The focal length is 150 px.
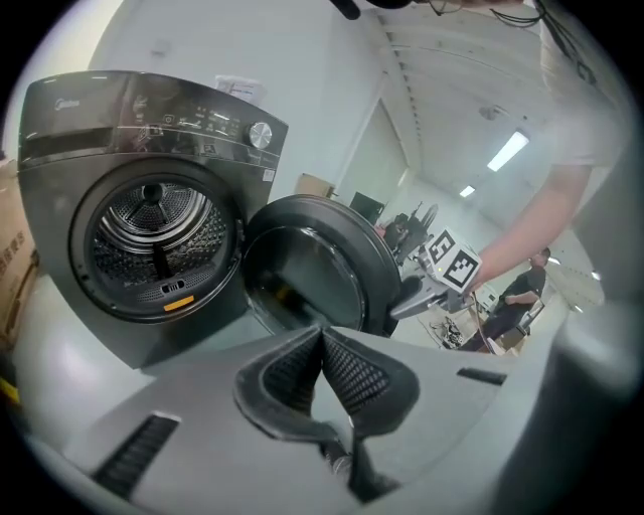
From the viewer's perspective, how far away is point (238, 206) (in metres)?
0.389

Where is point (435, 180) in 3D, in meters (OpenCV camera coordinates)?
(4.225, -2.732, 4.545)

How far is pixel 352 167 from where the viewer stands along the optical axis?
2.294m

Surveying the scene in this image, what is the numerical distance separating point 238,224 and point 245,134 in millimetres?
249

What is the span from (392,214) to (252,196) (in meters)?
5.756

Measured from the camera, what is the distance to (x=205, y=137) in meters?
0.211

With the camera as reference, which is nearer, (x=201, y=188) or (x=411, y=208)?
(x=201, y=188)

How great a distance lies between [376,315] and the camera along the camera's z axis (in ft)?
0.970

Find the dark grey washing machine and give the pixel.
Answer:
[152, 201]

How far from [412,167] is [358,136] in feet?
13.701

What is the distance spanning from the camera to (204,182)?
27.2 cm

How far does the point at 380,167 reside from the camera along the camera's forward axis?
118.40 inches

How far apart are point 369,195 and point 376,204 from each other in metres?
1.365

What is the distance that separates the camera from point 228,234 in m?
0.426

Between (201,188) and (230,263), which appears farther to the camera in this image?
(230,263)

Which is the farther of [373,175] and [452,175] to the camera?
[452,175]

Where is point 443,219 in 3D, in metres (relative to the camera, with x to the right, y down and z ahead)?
(4.447, -1.249, 4.611)

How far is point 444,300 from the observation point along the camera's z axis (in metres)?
0.232
